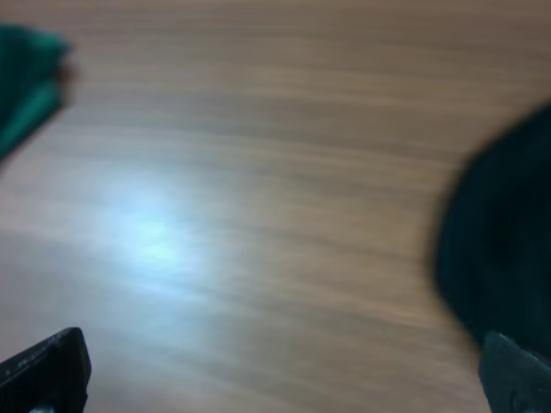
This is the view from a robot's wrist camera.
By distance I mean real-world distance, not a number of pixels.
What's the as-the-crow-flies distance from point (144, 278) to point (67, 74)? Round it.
Approx. 31 cm.
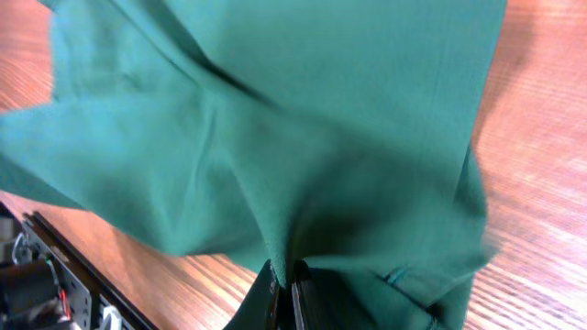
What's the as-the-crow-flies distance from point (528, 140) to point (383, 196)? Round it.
Approx. 8 cm.
